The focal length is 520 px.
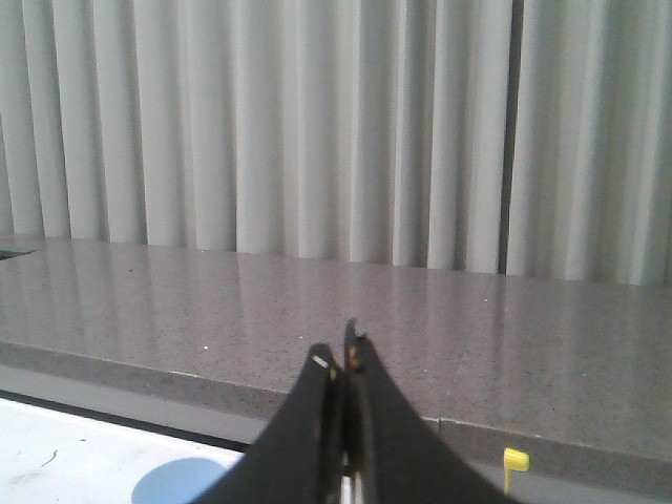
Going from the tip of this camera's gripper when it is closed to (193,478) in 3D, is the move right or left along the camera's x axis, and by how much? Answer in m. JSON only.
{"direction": "left", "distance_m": 0.121}

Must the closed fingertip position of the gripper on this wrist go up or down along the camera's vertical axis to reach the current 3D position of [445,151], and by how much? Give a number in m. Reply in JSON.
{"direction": "up", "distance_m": 0.223}

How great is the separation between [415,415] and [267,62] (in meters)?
1.265

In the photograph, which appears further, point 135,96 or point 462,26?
point 135,96

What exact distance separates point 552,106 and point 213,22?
0.812 meters

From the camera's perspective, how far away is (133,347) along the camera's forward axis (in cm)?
75.1

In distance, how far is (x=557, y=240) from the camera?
1093mm

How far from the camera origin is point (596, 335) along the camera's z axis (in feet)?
2.549

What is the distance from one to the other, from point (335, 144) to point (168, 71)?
1.617 feet

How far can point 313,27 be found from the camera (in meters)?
1.179

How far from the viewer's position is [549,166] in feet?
3.537

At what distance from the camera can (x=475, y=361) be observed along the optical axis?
68.6 centimetres

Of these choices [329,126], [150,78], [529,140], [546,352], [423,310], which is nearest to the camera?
[546,352]

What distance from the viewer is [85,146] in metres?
1.472

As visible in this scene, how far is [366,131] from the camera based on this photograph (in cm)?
117.5

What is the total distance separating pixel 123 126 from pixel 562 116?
1.095 metres

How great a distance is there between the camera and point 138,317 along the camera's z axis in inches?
34.28

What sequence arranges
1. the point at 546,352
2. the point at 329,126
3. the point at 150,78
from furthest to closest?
the point at 150,78 > the point at 329,126 > the point at 546,352

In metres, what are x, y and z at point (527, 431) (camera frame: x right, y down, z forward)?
(0.197, 0.193, 0.527)

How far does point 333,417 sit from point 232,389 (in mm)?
593

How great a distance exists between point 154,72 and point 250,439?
3.382 ft

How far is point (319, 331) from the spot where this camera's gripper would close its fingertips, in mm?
691

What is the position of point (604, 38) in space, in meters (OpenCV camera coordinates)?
(0.508, -0.377, 0.976)

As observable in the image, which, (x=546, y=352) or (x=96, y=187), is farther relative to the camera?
(x=96, y=187)

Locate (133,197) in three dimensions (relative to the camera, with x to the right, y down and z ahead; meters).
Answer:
(-0.563, -0.119, 1.472)

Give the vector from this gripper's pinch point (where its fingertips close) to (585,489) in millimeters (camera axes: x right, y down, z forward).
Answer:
(250, 218, 406)

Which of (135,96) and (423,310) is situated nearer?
(423,310)
